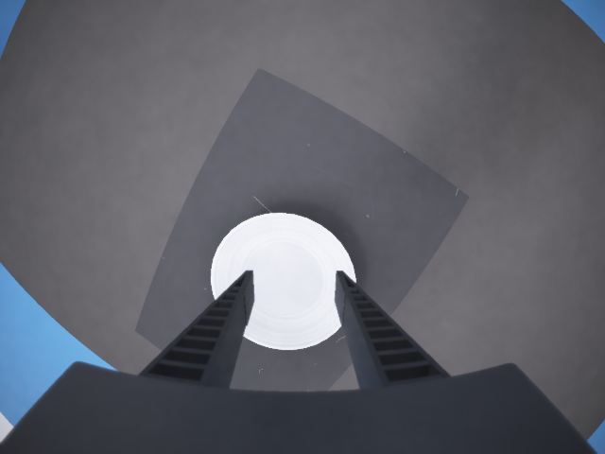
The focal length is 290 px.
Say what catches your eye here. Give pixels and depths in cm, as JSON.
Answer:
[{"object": "plate", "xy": [285, 278], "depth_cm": 28.9}]

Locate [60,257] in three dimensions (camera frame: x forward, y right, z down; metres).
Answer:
(0.327, -0.368, 0.047)

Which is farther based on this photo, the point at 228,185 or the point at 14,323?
the point at 14,323

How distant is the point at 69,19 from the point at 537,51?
26.20 inches

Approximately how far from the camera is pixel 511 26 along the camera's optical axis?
218 millimetres

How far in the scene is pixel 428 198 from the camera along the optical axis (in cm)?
26.5

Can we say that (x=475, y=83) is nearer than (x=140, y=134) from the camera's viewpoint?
Yes

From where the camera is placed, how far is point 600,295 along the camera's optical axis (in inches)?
10.13

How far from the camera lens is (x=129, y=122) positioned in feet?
0.925

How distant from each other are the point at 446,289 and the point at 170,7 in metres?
0.462

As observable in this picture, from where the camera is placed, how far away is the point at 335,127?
26.3cm

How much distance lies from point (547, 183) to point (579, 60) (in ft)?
0.643

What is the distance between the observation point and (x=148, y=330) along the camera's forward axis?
0.325 metres

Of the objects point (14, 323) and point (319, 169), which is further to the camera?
point (14, 323)

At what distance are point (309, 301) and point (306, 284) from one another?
0.063 ft

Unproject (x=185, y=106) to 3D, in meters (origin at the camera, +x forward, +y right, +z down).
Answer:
(0.273, -0.125, -0.129)

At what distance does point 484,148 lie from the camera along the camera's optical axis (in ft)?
0.823

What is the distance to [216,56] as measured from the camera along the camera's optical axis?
26.1 cm
